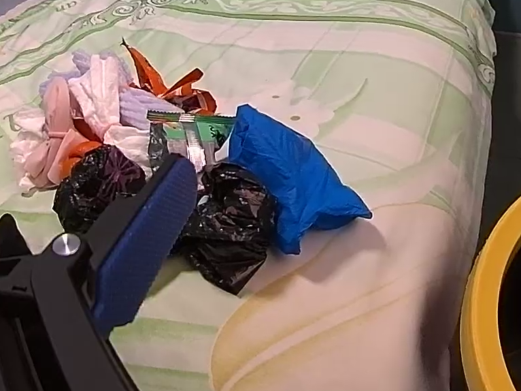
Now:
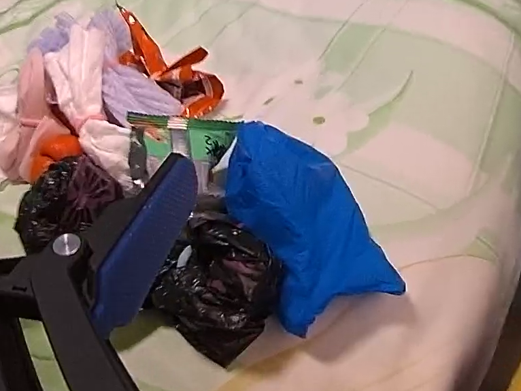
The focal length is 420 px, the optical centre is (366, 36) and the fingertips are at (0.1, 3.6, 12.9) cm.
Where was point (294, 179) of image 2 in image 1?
[282, 138]
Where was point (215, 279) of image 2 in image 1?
[228, 206]
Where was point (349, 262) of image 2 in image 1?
[327, 193]
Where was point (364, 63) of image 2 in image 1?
[328, 78]
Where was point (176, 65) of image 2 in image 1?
[177, 85]
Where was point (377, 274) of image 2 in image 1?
[349, 202]
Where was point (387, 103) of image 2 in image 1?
[348, 102]
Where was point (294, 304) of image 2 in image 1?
[287, 229]
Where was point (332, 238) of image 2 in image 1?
[313, 183]
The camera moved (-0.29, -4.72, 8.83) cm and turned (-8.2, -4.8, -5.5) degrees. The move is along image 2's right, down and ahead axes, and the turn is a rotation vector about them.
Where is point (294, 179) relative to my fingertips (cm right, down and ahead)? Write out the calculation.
In image 1: (282, 138)
Lens distortion: small
With the camera's turn undone = (282, 138) rotated by (8.2, 4.8, 5.5) degrees = (313, 69)
Shift in y = 69 - 179 = -110 px
Pixels from centre = 69 - 36 = 33 px
Depth = (focal length * move down - pixels from centre * move ahead) / shift = (420 * (-4.72) - 33 * 8.83) / (-110) = (-1982.4 - 291.39) / (-110) = -2273.79 / (-110) = 20.7 cm
Right of the camera ~ -3.7 cm
Down from the camera ~ 7.4 cm
From the fingertips = (right, down, depth) - fingertips = (-3.7, 7.4, 20.7) - (0.1, 3.6, 12.9) = (-3.8, 3.8, 7.8) cm
Between the fingers? no
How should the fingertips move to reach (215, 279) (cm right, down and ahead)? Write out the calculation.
In image 1: (228, 206)
Lens distortion: too large to triangulate
Depth ~ 15.5 cm
Right of the camera ~ -6.8 cm
Down from the camera ~ 10.8 cm
From the fingertips = (right, down, depth) - fingertips = (-6.8, 10.8, 15.5) - (0.1, 3.6, 12.9) = (-6.9, 7.2, 2.6) cm
Between the fingers? no
